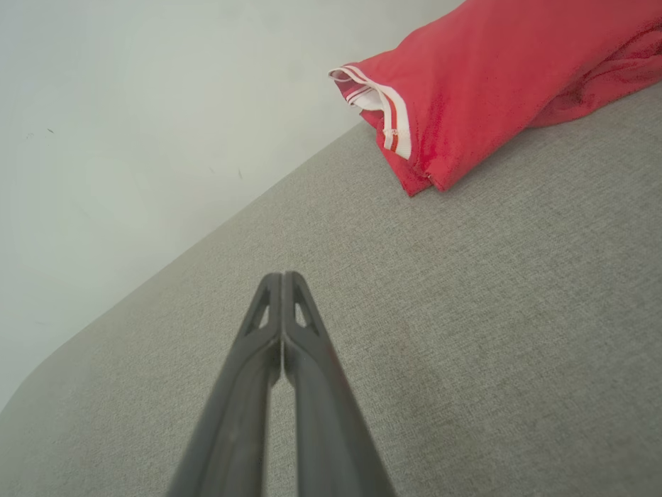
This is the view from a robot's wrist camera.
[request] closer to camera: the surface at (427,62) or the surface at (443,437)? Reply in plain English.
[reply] Looks like the surface at (443,437).
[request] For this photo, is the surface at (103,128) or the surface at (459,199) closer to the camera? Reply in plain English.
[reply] That's the surface at (459,199).
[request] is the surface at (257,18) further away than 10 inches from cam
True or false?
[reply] True.
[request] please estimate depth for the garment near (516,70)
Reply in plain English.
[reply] Close to 8.9 inches.
